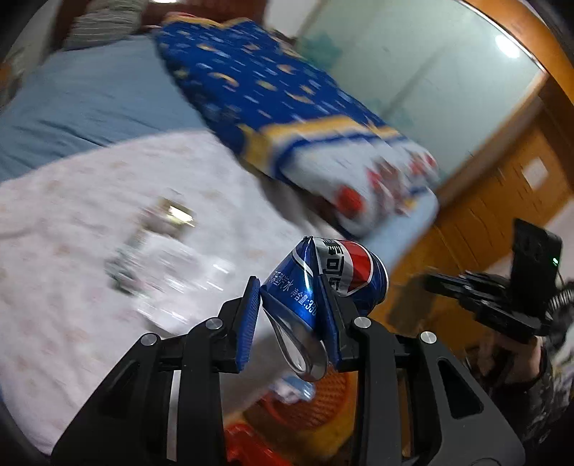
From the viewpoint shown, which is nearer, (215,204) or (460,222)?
(215,204)

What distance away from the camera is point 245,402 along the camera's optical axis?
20.6cm

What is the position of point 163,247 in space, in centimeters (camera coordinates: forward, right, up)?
(24.8, -15.6, -2.3)

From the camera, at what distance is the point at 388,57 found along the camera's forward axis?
4.172ft

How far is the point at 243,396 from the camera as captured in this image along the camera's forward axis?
0.207 m

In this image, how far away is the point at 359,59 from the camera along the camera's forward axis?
146.6cm

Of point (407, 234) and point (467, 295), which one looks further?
point (407, 234)

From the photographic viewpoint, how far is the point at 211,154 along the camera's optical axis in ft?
1.462

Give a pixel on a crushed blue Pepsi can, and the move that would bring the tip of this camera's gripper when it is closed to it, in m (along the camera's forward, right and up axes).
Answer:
(299, 285), offset (-0.020, 0.007, 0.006)

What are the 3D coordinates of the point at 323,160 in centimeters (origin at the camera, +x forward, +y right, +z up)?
(37.3, 6.5, 12.2)

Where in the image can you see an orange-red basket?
[323, 401]

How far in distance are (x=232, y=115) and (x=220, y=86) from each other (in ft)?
0.448

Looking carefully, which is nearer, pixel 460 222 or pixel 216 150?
pixel 216 150

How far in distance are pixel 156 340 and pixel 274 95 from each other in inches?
25.44

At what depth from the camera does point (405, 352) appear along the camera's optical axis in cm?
6.2

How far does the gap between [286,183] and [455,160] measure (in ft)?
4.952

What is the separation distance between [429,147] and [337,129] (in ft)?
4.364

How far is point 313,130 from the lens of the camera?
44.5 centimetres

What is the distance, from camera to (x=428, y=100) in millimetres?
1202
